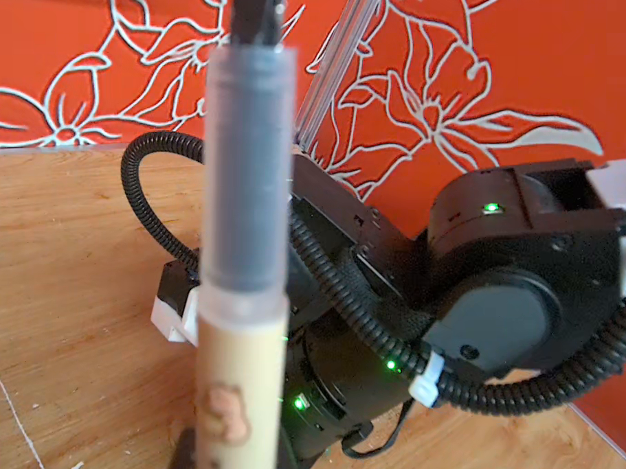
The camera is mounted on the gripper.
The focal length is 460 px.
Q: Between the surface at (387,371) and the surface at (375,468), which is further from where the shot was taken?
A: surface at (375,468)
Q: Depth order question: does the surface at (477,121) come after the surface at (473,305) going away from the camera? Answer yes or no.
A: Yes.
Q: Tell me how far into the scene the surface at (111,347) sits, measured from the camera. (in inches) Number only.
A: 15.1
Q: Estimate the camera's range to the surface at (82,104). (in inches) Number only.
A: 21.7
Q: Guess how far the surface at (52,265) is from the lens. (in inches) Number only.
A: 16.2
